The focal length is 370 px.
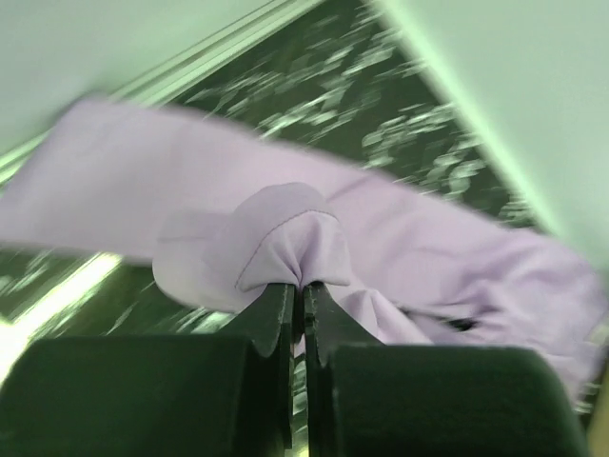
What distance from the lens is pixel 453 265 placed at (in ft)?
1.957

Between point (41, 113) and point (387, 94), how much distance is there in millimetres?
488

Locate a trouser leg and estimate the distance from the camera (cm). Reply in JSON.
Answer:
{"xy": [286, 239], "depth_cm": 13.7}

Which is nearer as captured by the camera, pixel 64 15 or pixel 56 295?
pixel 64 15

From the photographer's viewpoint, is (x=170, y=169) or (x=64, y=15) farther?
(x=170, y=169)

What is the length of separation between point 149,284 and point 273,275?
0.331 metres

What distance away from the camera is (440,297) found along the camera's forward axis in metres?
0.573

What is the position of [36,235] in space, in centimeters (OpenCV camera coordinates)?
(-28.0, 0.4, 38.1)

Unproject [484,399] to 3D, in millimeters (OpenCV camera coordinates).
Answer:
(15, 14, 31)

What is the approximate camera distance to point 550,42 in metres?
0.542

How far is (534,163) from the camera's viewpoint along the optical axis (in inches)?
26.85

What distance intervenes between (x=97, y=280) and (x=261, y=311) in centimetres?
36.7

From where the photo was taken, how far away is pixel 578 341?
0.680 meters

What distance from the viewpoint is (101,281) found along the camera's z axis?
398mm

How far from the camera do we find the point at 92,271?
0.396 metres

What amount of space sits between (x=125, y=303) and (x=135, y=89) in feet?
0.844

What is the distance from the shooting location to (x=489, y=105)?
26.16 inches
